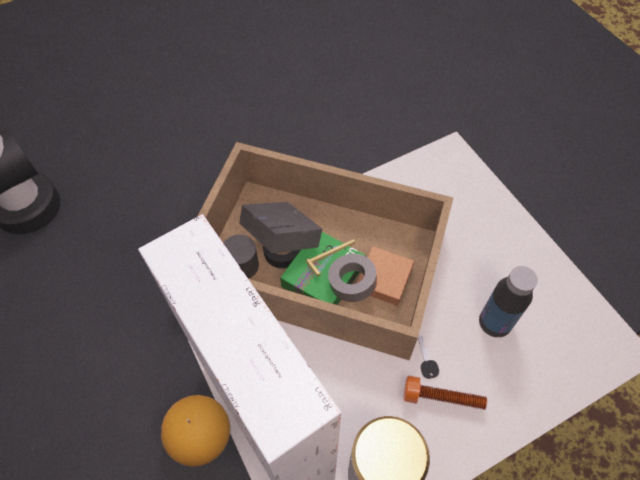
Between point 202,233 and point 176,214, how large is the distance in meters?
0.379

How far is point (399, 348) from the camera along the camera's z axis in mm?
680

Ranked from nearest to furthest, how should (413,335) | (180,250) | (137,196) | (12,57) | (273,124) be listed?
(180,250) < (413,335) < (137,196) < (273,124) < (12,57)

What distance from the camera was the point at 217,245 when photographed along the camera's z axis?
1.482 ft

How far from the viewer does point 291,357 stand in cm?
40.4

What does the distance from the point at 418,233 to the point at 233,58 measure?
455 millimetres

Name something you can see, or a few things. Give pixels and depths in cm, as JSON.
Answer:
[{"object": "hex key", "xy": [325, 255], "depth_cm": 73.8}]

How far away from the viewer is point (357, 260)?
2.337 feet

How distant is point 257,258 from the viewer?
29.55 inches

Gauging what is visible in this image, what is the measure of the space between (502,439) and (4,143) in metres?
0.694

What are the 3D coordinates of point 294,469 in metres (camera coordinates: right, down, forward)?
(-0.019, 0.173, 0.435)

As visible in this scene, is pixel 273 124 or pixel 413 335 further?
pixel 273 124

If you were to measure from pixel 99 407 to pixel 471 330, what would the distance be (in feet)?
1.506

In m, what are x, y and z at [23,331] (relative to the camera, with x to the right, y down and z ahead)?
(-0.375, 0.116, 0.728)

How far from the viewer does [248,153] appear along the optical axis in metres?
0.781

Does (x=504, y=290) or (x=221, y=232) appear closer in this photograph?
(x=504, y=290)

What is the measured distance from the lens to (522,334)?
71.8 cm

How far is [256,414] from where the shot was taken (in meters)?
0.384
